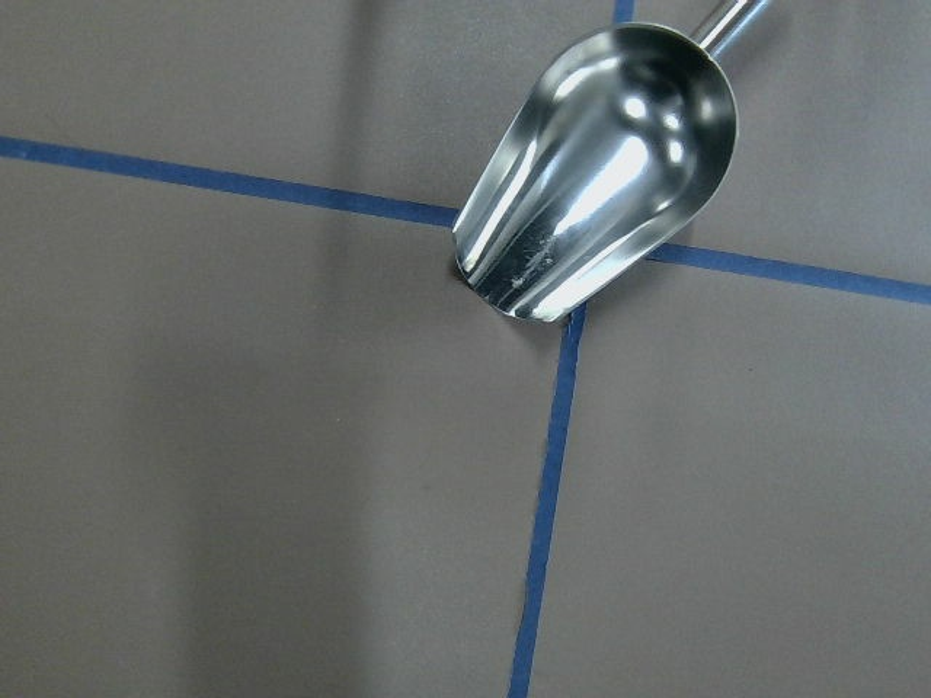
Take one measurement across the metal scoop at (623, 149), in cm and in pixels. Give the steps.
Physical size: about 9.6 cm
Endpoints: (530, 93), (707, 200)
Size in the image = sqrt((707 - 530)^2 + (200 - 93)^2) = 207 px
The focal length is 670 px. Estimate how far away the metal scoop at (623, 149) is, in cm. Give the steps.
Distance from the camera = focal length * physical size / size in the image = 670 * 9.6 / 207 = 31.1 cm
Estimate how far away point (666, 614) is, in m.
0.35
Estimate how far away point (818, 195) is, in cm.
34.9
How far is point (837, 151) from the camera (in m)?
0.35
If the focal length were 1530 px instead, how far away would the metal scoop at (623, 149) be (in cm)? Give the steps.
Distance from the camera = focal length * physical size / size in the image = 1530 * 9.6 / 207 = 71.0 cm
